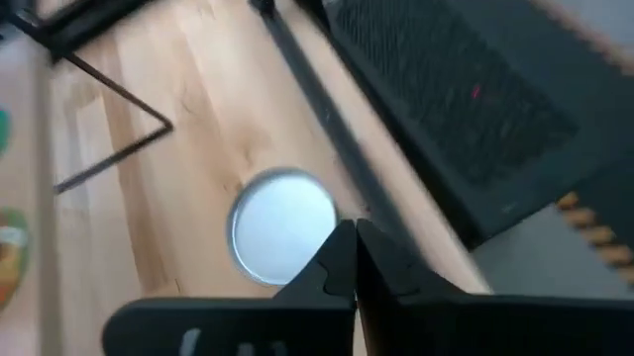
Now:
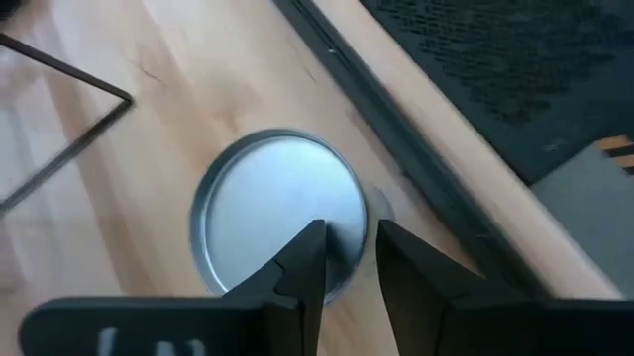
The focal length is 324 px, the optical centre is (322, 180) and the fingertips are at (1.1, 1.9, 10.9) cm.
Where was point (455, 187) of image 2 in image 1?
[398, 223]
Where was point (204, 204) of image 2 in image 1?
[233, 219]
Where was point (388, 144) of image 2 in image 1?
[360, 187]
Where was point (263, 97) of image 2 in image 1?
[274, 140]
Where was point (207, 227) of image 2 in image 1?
[236, 237]
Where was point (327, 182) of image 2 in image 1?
[317, 213]
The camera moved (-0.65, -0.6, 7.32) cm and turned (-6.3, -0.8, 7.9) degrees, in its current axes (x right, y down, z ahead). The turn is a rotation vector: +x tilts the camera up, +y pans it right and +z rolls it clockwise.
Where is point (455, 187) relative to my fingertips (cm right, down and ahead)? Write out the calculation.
In image 1: (398, 223)
Lens distortion: small
Without the rotation = (398, 223) rotated by (6.3, 0.8, -7.9) degrees = (405, 176)
Shift in x = 405 − 455 = -50 px
Pixels from centre = 405 − 322 = 83 px
Depth = (focal length × move right − pixels from centre × move ahead) / shift = (324 × (-0.65) − 83 × 7.32) / (-50) = (-210.6 − 607.56) / (-50) = -818.16 / (-50) = 16.4 cm
Right of the camera = (x − centre x) × depth / focal length = (455 − 322) × 16.4 / 324 = 6.7 cm
Down from the camera = (y − centre y) × depth / focal length = (187 − 180) × 16.4 / 324 = 0.4 cm
From the fingertips = (right, down, depth) − fingertips = (6.7, 0.4, 16.4) − (1.1, 1.9, 10.9) = (5.6, -1.5, 5.5) cm
Is that point where the fingertips would close? no
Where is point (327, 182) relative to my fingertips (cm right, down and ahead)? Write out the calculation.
In image 1: (317, 213)
Lens distortion: small
Without the rotation = (317, 213) rotated by (6.3, 0.8, -7.9) degrees = (324, 177)
Shift in y = 177 − 182 = -5 px, too small to triangulate
Estimated depth ≈ 11.2 cm
Right of the camera = (x − centre x) × depth / focal length = (327 − 322) × 11.2 / 324 = 0.2 cm
Down from the camera = (y − centre y) × depth / focal length = (182 − 180) × 11.2 / 324 = 0.1 cm
From the fingertips = (right, down, depth) − fingertips = (0.2, 0.1, 11.2) − (1.1, 1.9, 10.9) = (-0.9, -1.8, 0.3) cm
Is that point where the fingertips would close? maybe
